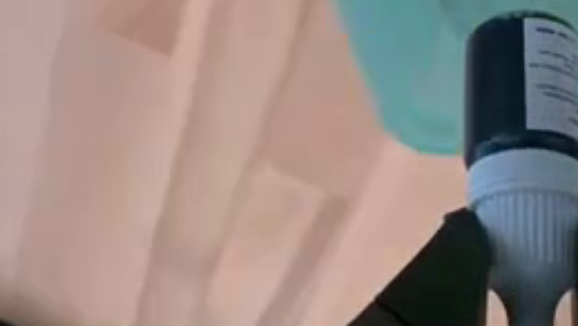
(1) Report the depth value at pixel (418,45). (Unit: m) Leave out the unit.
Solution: 0.266
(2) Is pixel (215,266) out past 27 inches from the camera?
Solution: No.
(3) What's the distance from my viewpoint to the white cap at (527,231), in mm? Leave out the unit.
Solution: 92
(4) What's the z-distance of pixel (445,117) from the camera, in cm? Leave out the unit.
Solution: 21.6
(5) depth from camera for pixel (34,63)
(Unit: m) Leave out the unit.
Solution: 0.338
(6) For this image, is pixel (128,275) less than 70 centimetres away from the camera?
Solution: Yes.
